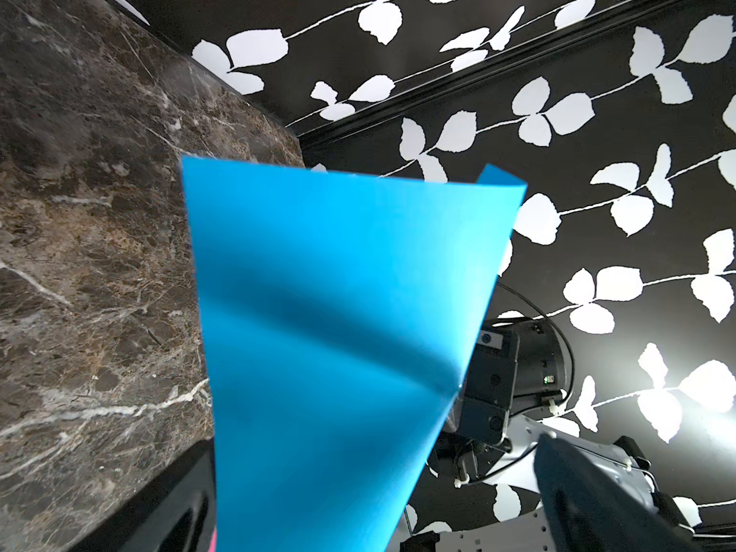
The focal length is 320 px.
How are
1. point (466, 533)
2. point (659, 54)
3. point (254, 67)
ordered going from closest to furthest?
point (466, 533) → point (254, 67) → point (659, 54)

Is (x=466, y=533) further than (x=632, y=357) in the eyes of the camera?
No

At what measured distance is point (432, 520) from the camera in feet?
2.661

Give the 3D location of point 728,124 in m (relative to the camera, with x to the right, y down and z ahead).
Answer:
(0.707, -0.278, 0.594)

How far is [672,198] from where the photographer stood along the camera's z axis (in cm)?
62.7

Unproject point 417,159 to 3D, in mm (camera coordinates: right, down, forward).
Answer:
(118, -258, 752)

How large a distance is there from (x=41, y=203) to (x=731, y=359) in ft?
3.470

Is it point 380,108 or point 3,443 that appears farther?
point 380,108

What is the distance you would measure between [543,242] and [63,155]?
2.498 ft

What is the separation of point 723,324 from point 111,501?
977mm

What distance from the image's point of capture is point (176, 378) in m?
0.301

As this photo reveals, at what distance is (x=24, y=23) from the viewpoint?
0.249 meters

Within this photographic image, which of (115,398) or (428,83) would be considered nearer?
(115,398)

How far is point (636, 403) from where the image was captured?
2.206ft

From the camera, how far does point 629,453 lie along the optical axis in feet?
1.049

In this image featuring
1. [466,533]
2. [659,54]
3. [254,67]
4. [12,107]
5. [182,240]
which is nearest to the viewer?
[12,107]

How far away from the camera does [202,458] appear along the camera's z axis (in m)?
0.087

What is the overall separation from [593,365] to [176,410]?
0.775 metres

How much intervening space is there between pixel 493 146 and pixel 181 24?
0.596 meters

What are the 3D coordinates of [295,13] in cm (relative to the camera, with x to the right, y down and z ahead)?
(-9.9, -34.2, 44.6)

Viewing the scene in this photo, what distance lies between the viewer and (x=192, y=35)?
0.435 m

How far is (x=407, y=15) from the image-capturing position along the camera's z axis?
1.649 feet

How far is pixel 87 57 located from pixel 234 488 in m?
0.375
